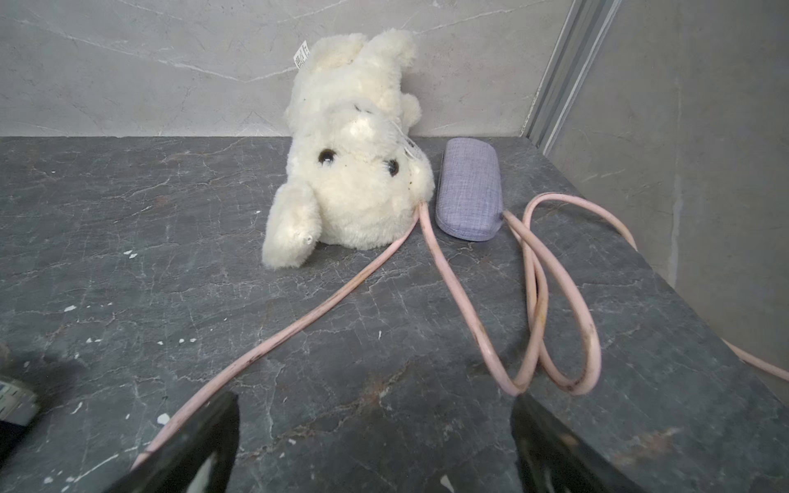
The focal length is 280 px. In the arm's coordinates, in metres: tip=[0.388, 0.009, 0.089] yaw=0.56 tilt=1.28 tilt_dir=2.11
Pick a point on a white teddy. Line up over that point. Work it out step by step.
White teddy: at (354, 171)
Going straight down, the gripper lands at: (374, 461)
Error right in the picture ≈ -0.020 m
Error up in the picture ≈ 0.140 m
Picture right, in the arm's axes = (cos(yaw), sin(yaw)) = (cos(0.56), sin(0.56)) = (0.847, 0.531)
Picture up, in the arm's axes = (-sin(yaw), cos(yaw)) = (-0.531, 0.847)
Move = error right * picture right + error up * picture up = -0.020 * (0.847, 0.531) + 0.140 * (-0.531, 0.847) = (-0.091, 0.108) m
Goal = tip + move = (0.388, 0.009) + (-0.091, 0.108) = (0.297, 0.117) m
Distance to move = sqrt((-0.091)^2 + 0.108^2) = 0.141 m
Lined up before moving (within 0.02 m)? 0.141 >= 0.02, so no
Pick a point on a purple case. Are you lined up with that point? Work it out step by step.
Purple case: at (469, 192)
Going straight down, the gripper lands at: (374, 461)
Error right in the picture ≈ 0.087 m
Error up in the picture ≈ 0.193 m
Picture right, in the arm's axes = (cos(yaw), sin(yaw)) = (cos(0.56), sin(0.56)) = (0.847, 0.531)
Picture up, in the arm's axes = (-sin(yaw), cos(yaw)) = (-0.531, 0.847)
Move = error right * picture right + error up * picture up = 0.087 * (0.847, 0.531) + 0.193 * (-0.531, 0.847) = (-0.029, 0.210) m
Goal = tip + move = (0.388, 0.009) + (-0.029, 0.210) = (0.359, 0.219) m
Distance to move = sqrt((-0.029)^2 + 0.210^2) = 0.212 m
Lined up (within 0.02 m)? 0.212 >= 0.02, so no
